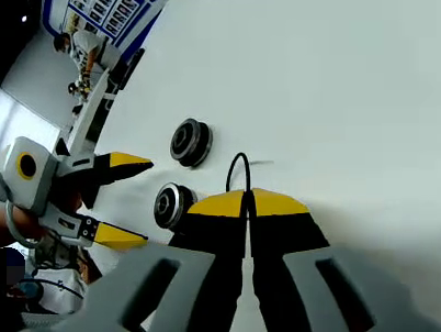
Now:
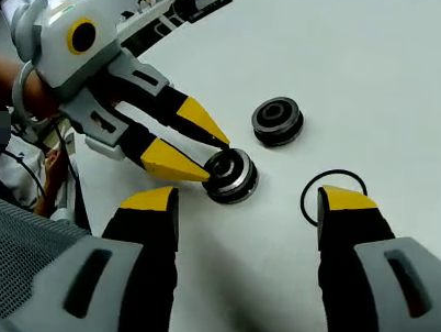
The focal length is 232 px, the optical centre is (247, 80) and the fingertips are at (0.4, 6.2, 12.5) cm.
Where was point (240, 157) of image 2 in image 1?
[170, 189]
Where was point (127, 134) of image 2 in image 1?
[82, 226]
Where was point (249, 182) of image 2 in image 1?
[185, 204]
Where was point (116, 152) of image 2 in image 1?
[82, 241]
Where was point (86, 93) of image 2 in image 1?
[50, 206]
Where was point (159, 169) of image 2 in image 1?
[112, 244]
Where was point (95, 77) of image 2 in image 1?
[52, 186]
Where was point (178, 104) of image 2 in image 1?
[108, 161]
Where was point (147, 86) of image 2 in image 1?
[85, 165]
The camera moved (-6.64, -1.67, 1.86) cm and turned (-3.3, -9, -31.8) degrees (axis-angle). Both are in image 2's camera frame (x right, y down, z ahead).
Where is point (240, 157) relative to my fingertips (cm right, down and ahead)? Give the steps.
Same point in image 1: (170, 189)
Lens distortion: too large to triangulate
Estimated depth: about 16.4 cm
Right of the camera: about -0.5 cm
Down from the camera: about 5.7 cm
Offset = (right, down, depth) - fingertips = (-0.5, 5.7, 16.4) - (0.4, 6.2, 12.5) = (-0.9, -0.5, 3.9) cm
Would the fingertips close on that exact spot? no
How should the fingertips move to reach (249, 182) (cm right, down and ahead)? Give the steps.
Same point in image 1: (185, 204)
Lens distortion: too large to triangulate
Estimated depth: about 15.3 cm
Right of the camera: about 0.1 cm
Down from the camera: about 7.2 cm
Offset = (right, down, depth) - fingertips = (0.1, 7.2, 15.3) - (0.4, 6.2, 12.5) = (-0.3, 1.0, 2.8) cm
Would the fingertips close on that exact spot? no
